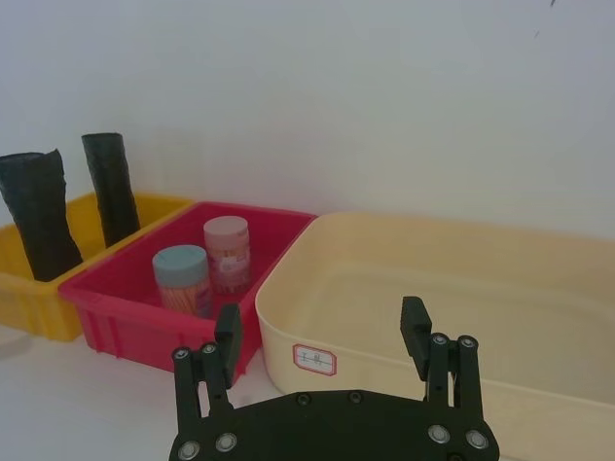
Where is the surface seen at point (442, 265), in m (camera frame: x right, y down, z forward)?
(0.161, 0.042, 0.455)

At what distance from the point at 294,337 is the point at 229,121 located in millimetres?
334

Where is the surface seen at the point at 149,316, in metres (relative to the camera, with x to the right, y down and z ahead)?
(-0.125, 0.068, 0.301)

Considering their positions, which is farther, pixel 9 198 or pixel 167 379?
pixel 9 198

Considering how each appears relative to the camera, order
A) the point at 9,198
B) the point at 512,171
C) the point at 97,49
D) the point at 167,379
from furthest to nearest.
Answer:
the point at 97,49
the point at 512,171
the point at 9,198
the point at 167,379

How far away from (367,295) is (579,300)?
0.751 feet

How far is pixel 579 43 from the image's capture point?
1.145ft

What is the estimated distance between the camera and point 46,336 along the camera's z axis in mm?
373

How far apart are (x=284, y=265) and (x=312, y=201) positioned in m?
0.15

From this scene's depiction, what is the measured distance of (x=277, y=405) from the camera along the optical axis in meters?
0.11

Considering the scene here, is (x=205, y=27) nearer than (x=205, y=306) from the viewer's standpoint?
No

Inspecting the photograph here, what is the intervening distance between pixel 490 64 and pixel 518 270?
0.734 ft

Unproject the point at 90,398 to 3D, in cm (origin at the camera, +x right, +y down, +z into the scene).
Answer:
(-18.0, 13.9, 31.4)

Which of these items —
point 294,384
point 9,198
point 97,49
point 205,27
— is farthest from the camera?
point 97,49

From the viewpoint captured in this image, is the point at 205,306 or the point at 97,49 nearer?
the point at 205,306

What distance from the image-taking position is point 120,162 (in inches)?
18.37

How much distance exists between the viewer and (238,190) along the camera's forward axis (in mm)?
536

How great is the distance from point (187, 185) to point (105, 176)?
0.398ft

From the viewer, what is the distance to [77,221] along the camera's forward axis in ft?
1.76

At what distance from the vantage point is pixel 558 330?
379mm

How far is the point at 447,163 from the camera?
1.425ft

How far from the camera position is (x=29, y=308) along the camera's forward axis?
358mm

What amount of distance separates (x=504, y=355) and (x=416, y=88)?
28.6cm
